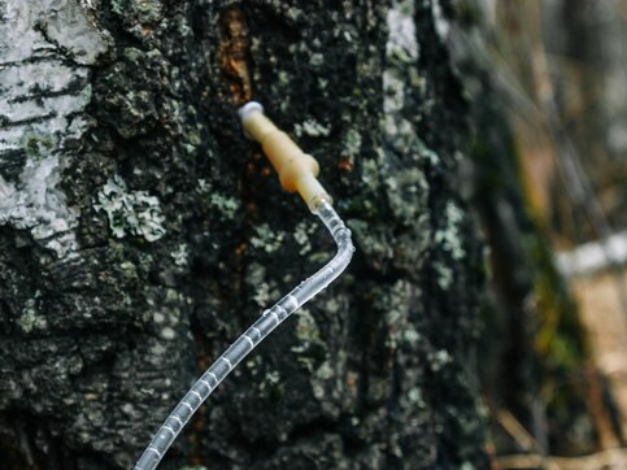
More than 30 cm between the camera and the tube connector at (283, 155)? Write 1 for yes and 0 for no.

1

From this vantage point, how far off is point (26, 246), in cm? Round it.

The depth is 59 cm.

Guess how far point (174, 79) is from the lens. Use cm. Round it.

Looks like 60 cm.

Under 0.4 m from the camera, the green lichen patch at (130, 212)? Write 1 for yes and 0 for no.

0

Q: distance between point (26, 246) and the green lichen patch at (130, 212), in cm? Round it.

About 5 cm, straight-line.

